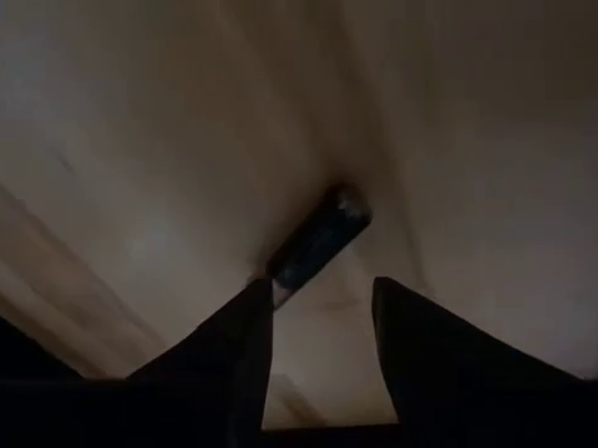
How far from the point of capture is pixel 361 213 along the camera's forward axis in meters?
0.104

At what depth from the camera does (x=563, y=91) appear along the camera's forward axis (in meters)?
0.082

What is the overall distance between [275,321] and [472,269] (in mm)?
67

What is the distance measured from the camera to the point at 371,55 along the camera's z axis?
0.082 meters

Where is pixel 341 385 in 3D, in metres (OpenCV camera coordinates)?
(0.017, 0.066, 0.164)

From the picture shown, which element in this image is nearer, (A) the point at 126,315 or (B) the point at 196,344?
(B) the point at 196,344

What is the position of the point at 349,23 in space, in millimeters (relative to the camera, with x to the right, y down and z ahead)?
(10, -39, 79)

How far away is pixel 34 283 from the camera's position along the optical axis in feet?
0.477

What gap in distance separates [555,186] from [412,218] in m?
0.033

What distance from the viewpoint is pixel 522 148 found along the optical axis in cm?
9.1

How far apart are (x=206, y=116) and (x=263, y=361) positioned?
5.8cm

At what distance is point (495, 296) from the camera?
12.2 centimetres

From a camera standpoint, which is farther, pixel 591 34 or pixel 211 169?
pixel 211 169

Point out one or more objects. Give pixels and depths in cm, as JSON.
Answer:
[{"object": "battery", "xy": [317, 243], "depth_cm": 11.0}]

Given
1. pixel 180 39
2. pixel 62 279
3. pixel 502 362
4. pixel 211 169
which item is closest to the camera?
pixel 502 362

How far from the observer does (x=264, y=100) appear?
91 mm

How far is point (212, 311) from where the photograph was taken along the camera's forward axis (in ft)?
0.470

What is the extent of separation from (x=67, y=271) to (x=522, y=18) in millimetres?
148
